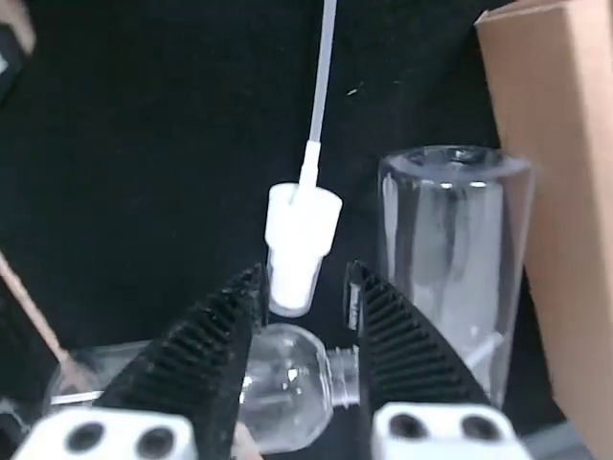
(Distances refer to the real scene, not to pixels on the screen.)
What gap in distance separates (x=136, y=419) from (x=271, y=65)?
0.361ft

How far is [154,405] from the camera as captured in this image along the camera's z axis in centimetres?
8.5

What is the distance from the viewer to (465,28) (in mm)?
141

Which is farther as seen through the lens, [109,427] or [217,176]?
[217,176]

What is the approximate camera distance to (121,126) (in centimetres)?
15.0

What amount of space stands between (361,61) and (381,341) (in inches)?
3.56

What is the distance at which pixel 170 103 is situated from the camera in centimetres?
14.8

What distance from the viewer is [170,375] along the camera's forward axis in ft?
0.30

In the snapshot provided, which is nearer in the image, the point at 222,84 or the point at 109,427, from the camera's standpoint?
the point at 109,427

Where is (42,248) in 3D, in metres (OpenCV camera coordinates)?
(-0.098, 0.009, 0.166)

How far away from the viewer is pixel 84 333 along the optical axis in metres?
0.18

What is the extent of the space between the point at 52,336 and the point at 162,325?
0.05 meters

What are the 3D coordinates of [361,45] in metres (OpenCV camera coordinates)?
(0.020, -0.058, 0.140)

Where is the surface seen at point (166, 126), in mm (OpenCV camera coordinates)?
(-47, -34, 151)

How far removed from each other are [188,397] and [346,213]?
0.312 feet

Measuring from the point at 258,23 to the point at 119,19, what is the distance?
0.04 metres

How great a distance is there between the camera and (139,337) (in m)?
0.18

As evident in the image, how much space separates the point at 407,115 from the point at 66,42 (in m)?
0.11

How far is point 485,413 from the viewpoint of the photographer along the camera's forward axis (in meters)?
0.08

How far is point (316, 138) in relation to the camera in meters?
0.15

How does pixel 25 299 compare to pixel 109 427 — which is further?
pixel 25 299
